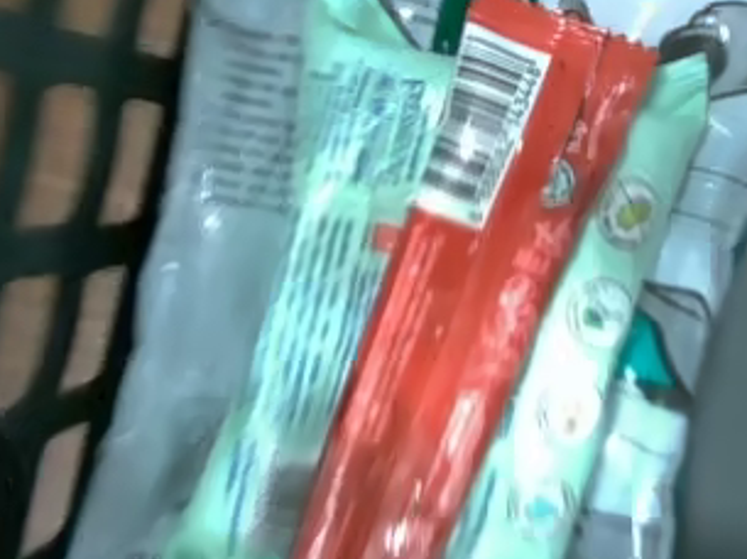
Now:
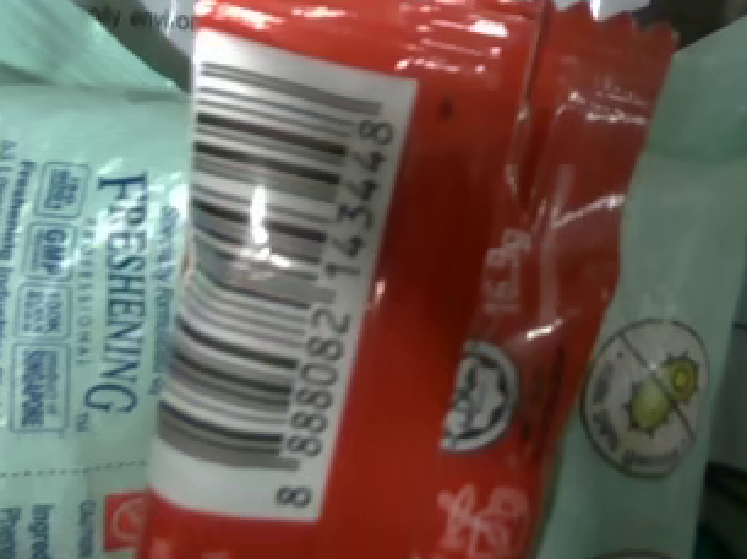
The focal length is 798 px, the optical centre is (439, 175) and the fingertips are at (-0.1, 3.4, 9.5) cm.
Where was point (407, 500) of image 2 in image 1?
[522, 222]
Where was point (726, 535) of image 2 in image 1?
[653, 313]
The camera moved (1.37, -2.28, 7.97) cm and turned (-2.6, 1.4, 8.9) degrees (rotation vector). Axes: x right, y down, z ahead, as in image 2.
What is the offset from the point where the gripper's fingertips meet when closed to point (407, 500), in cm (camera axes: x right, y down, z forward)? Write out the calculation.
Same point in image 1: (522, 222)
Lens distortion: small
Without the rotation = (522, 222) rotated by (2.6, -1.4, -8.9) degrees = (506, 174)
Shift in y = 174 - 500 = -326 px
Pixels from centre = 174 - 175 = -1 px
Depth = (focal length * move down - pixels from centre * move ahead) / shift = (798 * (-2.28) - (-1) * 7.97) / (-326) = (-1819.44 - (-7.97)) / (-326) = -1811.47 / (-326) = 5.6 cm
Right of the camera = (x - centre x) * depth / focal length = (407 - 439) * 5.6 / 798 = -0.2 cm
Down from the camera = (y - centre y) * depth / focal length = (500 - 175) * 5.6 / 798 = 2.3 cm
From the fingertips = (right, down, depth) - fingertips = (-0.2, 2.3, 5.6) - (-0.1, 3.4, 9.5) = (-0.1, -1.1, -3.9) cm
Would the fingertips close on that exact spot? no
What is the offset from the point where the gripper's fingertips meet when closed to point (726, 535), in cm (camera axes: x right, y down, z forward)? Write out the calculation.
Same point in image 1: (653, 313)
Lens distortion: small
Without the rotation = (653, 313) rotated by (2.6, -1.4, -8.9) degrees = (647, 243)
Shift in y = 243 - 535 = -292 px
Pixels from centre = 243 - 175 = 68 px
Depth = (focal length * move down - pixels from centre * move ahead) / shift = (798 * (-2.28) - 68 * 7.97) / (-292) = (-1819.44 - 541.96) / (-292) = -2361.4 / (-292) = 8.1 cm
Right of the camera = (x - centre x) * depth / focal length = (726 - 439) * 8.1 / 798 = 2.9 cm
Down from the camera = (y - centre y) * depth / focal length = (535 - 175) * 8.1 / 798 = 3.7 cm
From the fingertips = (right, down, depth) - fingertips = (2.9, 3.7, 8.1) - (-0.1, 3.4, 9.5) = (3.0, 0.3, -1.4) cm
Would the fingertips close on that exact spot? maybe
